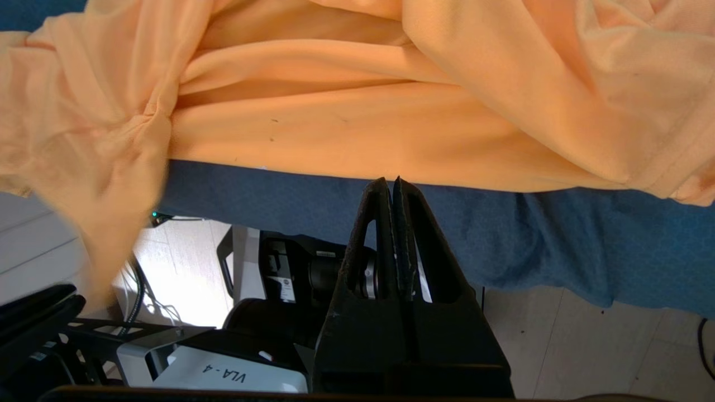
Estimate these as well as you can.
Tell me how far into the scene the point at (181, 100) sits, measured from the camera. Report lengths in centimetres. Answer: 24.9 centimetres
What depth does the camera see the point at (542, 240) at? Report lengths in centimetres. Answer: 22.3 centimetres
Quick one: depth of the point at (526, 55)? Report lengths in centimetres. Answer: 14.1 centimetres
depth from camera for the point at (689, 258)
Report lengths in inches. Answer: 7.9 inches
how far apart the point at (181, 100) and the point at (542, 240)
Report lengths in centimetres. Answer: 25.8 centimetres
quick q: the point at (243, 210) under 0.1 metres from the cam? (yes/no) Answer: No
